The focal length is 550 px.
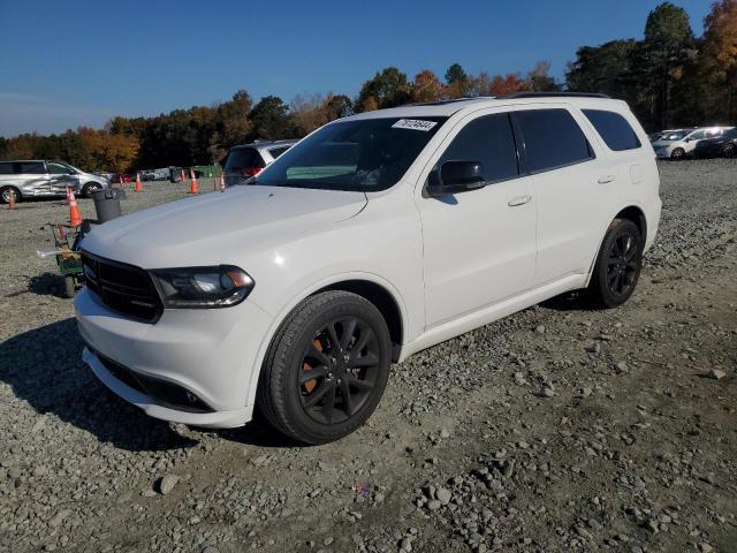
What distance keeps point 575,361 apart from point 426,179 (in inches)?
69.0

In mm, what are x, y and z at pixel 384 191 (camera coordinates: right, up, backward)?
(89, 487, -3172)

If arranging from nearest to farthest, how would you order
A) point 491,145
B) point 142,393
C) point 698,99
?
1. point 142,393
2. point 491,145
3. point 698,99

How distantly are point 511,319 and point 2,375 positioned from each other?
157 inches

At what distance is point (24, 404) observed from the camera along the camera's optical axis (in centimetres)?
356

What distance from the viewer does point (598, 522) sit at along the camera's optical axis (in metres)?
2.33

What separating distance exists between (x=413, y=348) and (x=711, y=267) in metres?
4.63

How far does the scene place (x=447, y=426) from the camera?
3.14m

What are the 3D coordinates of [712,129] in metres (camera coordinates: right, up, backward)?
(16.98, 7.25, -27.25)

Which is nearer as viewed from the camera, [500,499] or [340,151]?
[500,499]

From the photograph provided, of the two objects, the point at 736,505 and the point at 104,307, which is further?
the point at 104,307

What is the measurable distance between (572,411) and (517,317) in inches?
63.6

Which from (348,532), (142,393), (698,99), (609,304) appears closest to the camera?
(348,532)

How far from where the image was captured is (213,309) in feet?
8.20

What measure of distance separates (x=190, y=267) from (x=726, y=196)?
13.1 m

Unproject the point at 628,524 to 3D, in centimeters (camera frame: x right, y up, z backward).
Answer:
(109, -104, -231)

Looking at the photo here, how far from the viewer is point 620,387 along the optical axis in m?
3.51

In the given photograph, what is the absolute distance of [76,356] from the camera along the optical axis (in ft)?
14.0

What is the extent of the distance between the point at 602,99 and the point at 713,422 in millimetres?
2986

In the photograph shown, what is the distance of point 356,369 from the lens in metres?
3.05

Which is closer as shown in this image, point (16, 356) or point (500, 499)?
point (500, 499)

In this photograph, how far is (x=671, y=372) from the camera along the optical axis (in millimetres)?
3691

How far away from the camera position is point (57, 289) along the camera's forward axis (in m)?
6.45
